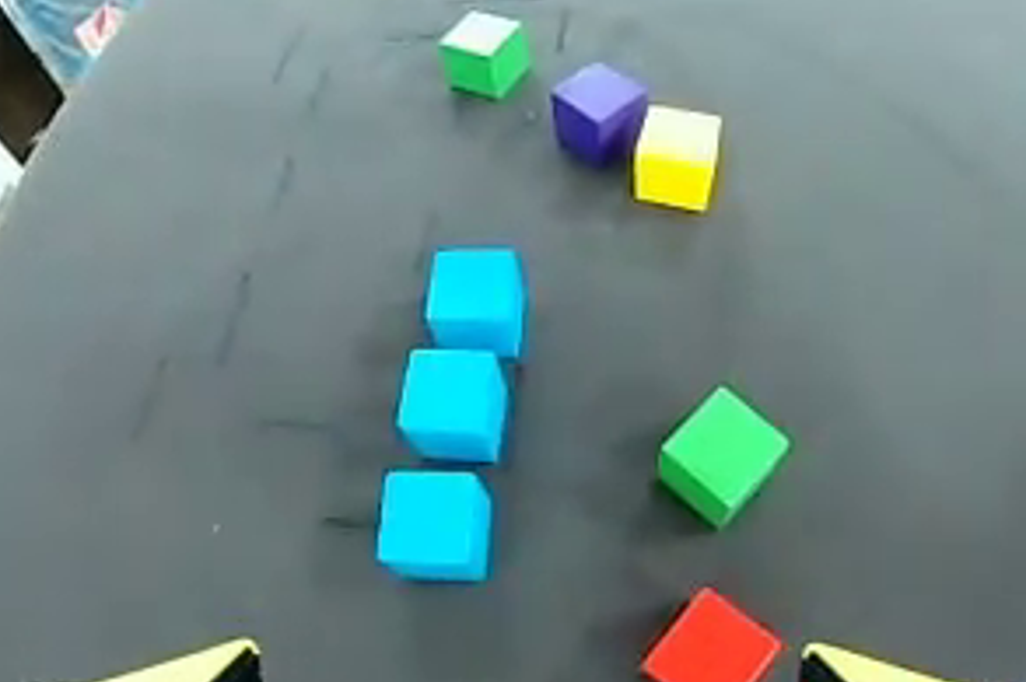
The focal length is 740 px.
Question: If the blue cube at (435,526) is struck on the side facing toward the purple cube at (600,106), which way does it get knocked from the camera's view, left or right?
Answer: Left

Question: If you nudge a selection box from the purple cube at (600,106) to the blue cube at (435,526) on this image using arrow keys, do you press right or left?
Answer: Left

